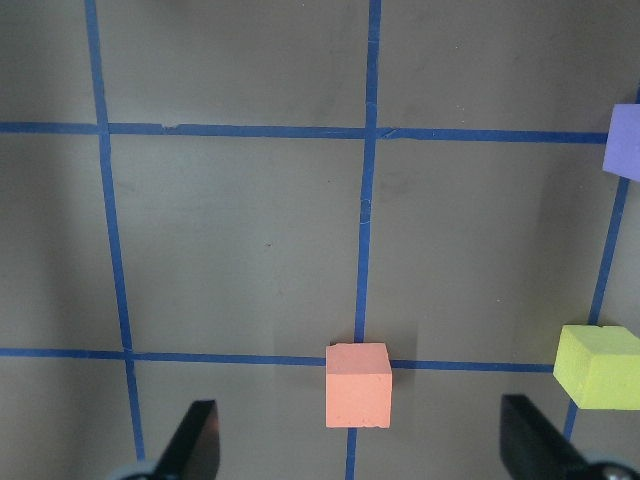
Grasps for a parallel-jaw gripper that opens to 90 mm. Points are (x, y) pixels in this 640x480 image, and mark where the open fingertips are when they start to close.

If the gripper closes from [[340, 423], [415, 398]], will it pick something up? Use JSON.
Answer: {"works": false, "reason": "slips"}

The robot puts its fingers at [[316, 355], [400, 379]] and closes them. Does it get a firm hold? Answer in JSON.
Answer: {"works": true}

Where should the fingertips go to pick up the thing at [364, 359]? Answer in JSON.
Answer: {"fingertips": [[316, 381], [397, 382]]}

